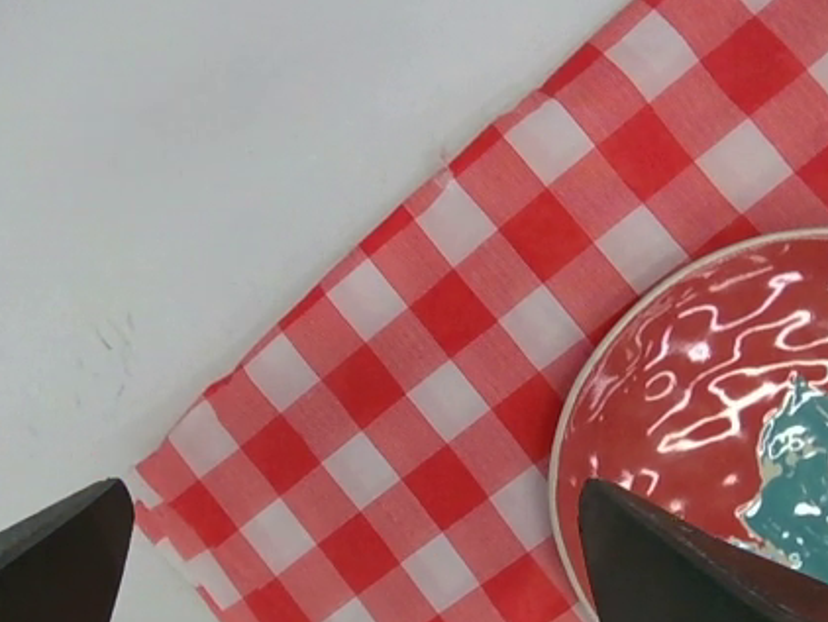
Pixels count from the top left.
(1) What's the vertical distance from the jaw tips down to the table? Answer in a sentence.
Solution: The fingertips are 23.5 cm off the table.
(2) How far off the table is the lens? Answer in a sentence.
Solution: The camera is 37.8 cm above the table.
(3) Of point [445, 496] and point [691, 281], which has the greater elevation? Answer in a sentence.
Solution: The one that's higher is point [691, 281].
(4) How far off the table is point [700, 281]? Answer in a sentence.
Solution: Point [700, 281] is 2.2 cm above the table.
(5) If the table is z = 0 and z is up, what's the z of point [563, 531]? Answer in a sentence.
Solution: Measured up from the table, point [563, 531] is at 2.0 cm.
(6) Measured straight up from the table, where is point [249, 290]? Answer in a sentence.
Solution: Relative to the table, the height of point [249, 290] is 0.0 cm.
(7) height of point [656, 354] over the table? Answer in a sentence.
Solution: Point [656, 354] is 1.7 cm above the table.
